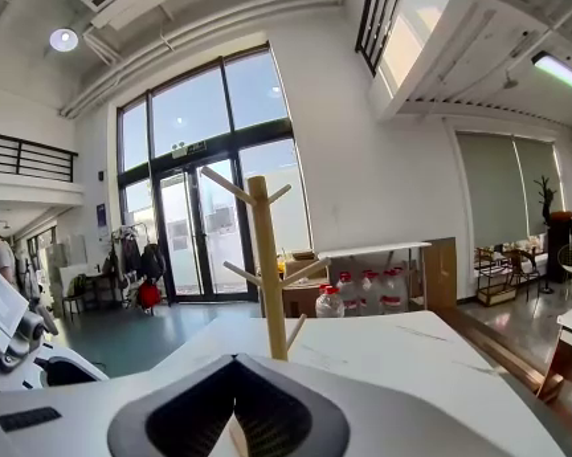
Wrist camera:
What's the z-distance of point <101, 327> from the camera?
193.5 centimetres.
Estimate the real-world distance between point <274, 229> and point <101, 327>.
That's roughly 310.2 centimetres.
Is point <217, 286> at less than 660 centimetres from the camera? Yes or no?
Yes
